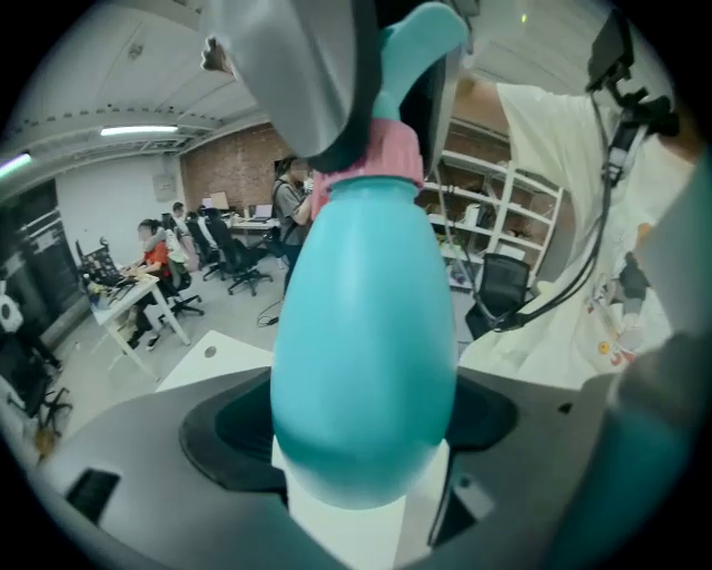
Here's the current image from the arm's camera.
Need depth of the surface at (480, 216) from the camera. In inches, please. approximately 79.3 inches
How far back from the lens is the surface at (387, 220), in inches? approximately 2.6 inches
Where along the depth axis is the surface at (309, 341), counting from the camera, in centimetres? approximately 6.2 centimetres
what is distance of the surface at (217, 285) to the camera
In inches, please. approximately 91.3 inches
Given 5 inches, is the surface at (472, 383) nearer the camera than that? yes
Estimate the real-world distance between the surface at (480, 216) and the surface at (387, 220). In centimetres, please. approximately 283.6 centimetres
